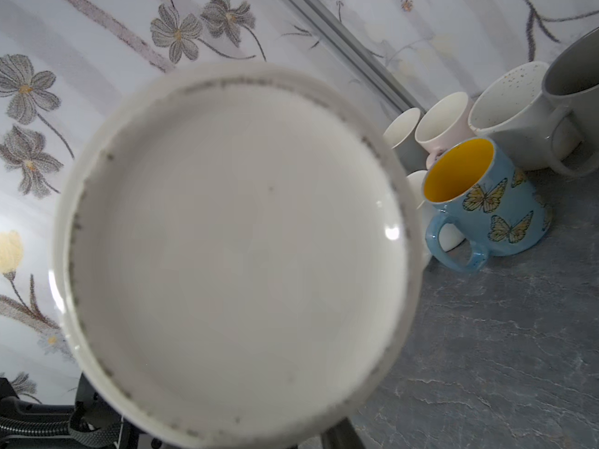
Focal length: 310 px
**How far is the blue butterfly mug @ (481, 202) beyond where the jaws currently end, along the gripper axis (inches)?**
The blue butterfly mug @ (481, 202): 9.7 in.

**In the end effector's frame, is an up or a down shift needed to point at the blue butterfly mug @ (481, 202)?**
Shift down.

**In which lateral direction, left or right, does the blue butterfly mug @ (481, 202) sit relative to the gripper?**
Pretty sure it's right.

